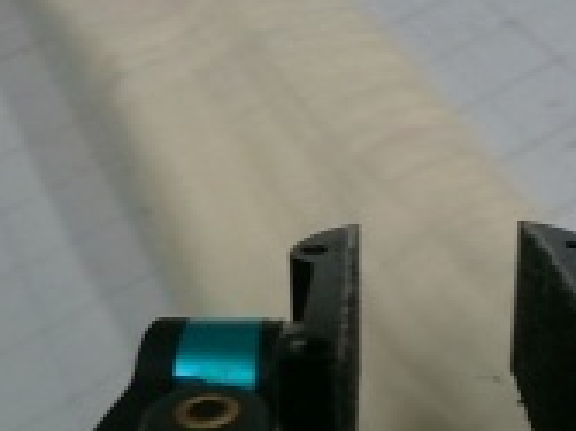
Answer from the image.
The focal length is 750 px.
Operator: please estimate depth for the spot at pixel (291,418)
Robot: roughly 3 inches
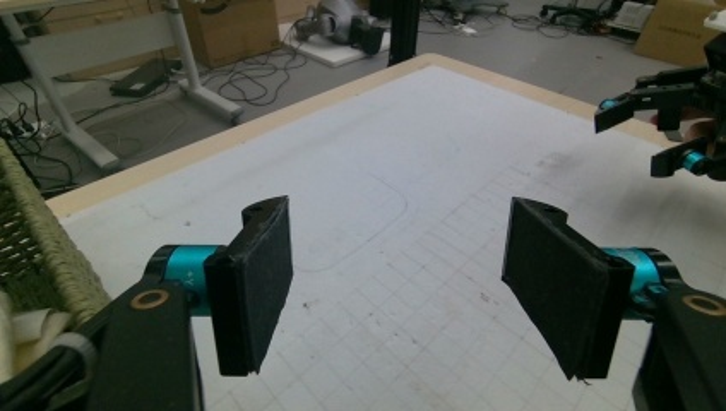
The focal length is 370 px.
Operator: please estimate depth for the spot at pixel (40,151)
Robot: roughly 59 inches
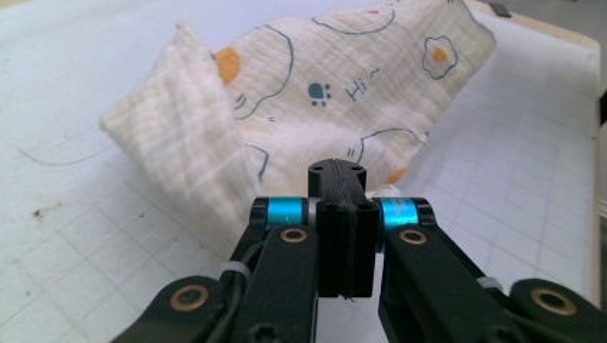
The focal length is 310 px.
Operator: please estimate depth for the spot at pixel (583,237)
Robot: roughly 7 inches
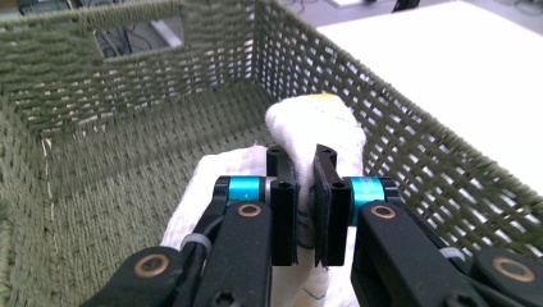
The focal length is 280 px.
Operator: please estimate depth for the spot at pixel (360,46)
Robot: roughly 19 inches
